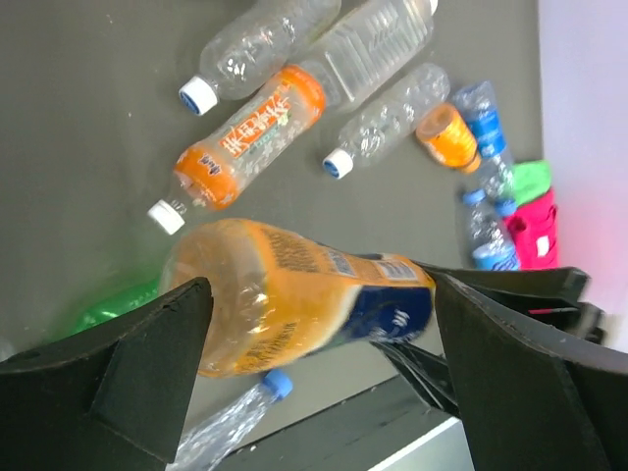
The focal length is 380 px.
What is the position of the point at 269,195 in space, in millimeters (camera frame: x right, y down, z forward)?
(-58, -47, 446)

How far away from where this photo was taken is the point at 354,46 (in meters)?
0.41

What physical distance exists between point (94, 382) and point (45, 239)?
323mm

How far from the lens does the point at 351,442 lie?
527 millimetres

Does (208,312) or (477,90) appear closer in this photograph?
(208,312)

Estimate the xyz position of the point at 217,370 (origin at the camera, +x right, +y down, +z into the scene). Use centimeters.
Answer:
(-3.8, 5.0, 14.1)

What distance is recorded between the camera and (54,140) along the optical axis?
0.33m

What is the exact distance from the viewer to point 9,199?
1.041 feet

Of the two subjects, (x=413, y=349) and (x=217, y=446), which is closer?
(x=413, y=349)

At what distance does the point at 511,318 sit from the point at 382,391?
0.50 meters

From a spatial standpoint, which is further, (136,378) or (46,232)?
(46,232)

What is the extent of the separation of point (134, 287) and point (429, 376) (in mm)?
282

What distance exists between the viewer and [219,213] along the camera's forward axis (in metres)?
0.41

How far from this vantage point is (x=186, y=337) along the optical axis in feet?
0.40

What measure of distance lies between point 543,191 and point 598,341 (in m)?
0.63

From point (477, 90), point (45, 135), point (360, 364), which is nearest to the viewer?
point (45, 135)

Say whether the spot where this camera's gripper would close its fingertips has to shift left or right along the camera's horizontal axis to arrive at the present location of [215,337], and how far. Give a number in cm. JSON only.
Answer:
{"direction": "left", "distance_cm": 3.9}

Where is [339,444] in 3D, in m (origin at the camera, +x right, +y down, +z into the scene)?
(0.027, 0.283, 0.516)

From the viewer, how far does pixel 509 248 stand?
0.61 metres

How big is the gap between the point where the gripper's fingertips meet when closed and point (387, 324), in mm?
73

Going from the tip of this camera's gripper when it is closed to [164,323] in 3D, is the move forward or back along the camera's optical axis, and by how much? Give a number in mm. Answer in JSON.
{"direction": "back", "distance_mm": 42}

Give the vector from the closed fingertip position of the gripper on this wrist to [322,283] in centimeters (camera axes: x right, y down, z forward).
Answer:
(0.0, 0.0, 0.8)

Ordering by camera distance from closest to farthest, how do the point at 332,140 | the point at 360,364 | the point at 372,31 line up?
the point at 372,31 → the point at 332,140 → the point at 360,364

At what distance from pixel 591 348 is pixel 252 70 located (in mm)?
374

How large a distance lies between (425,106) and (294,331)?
440 mm

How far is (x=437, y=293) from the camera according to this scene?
146 millimetres

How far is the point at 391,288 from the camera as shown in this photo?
205mm
